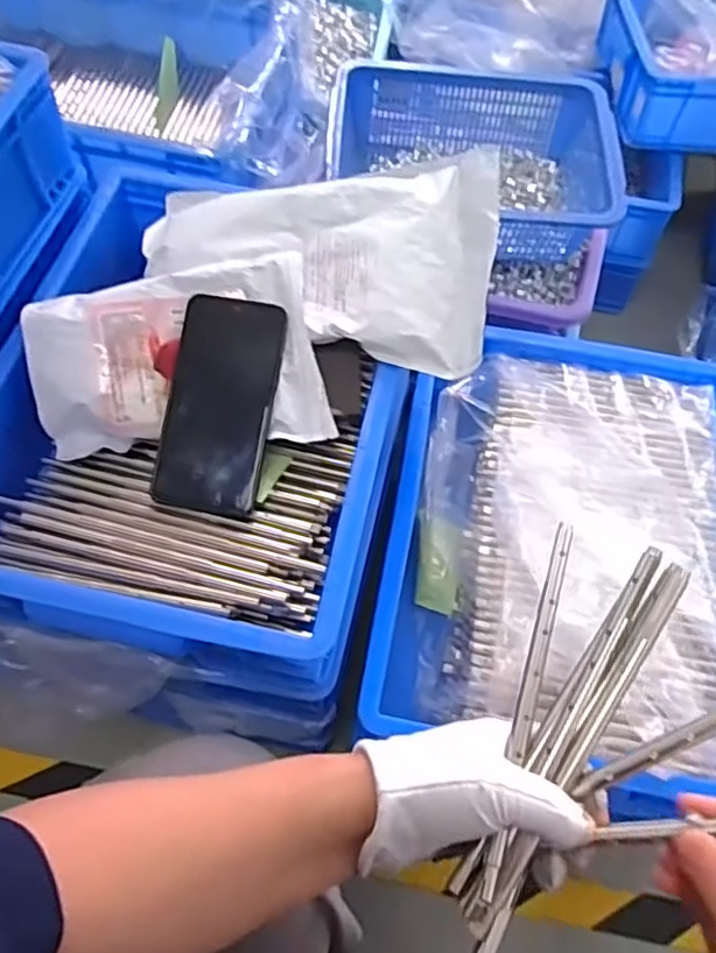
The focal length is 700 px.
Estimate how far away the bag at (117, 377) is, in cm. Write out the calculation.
Edges: (33, 399), (312, 346)
Actual size across the view ≈ 21.5 cm
Apparent size = √((312 − 33)² + (399 − 346)²) = 284 px
Depth = focal length × actual size ÷ apparent size = 700 × 21.5 ÷ 284 = 53.0 cm
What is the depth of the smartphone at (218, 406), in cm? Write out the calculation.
Edges: (238, 299), (199, 512)
Actual size across the view ≈ 16.1 cm
Apparent size = √((238 − 199)² + (512 − 299)²) = 217 px
Depth = focal length × actual size ÷ apparent size = 700 × 16.1 ÷ 217 = 51.9 cm
